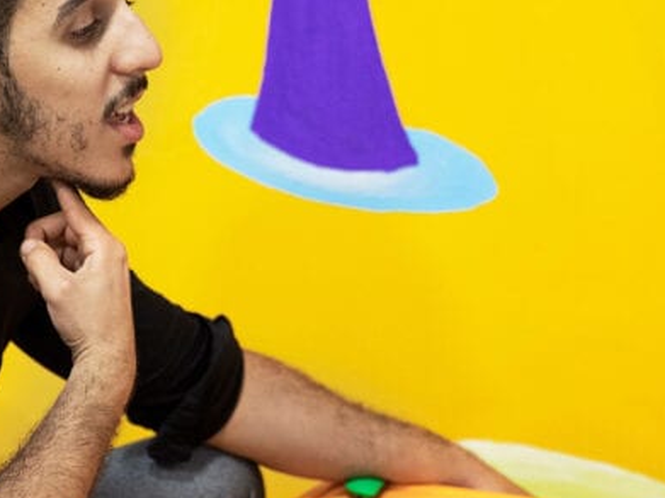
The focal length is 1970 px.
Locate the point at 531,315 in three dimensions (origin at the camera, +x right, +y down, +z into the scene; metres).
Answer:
(0.21, 0.07, 2.13)

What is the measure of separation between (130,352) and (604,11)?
2.13ft

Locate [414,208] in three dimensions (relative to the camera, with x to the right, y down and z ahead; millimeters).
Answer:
(90, -45, 2172)

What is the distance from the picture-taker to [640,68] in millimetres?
2009

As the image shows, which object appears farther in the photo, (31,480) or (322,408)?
(322,408)

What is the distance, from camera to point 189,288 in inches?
92.7

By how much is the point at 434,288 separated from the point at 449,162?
145 mm

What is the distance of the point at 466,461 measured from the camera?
6.63 ft

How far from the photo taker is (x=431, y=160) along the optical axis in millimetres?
2151

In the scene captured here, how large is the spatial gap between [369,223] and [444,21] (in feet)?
0.80

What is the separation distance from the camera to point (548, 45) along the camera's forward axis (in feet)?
6.74

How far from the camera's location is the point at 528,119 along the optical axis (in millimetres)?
2083

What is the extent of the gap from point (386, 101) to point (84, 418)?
67 centimetres

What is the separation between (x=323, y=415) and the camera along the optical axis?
6.55ft

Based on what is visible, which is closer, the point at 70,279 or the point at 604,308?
the point at 70,279

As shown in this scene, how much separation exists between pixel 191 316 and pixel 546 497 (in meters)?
0.47

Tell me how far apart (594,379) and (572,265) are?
0.41 ft

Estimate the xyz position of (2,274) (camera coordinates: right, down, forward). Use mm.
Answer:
(-296, 23, 1766)

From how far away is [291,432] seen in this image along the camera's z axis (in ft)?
6.50

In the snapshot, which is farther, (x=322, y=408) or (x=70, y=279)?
(x=322, y=408)

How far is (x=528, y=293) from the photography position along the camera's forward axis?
6.98ft
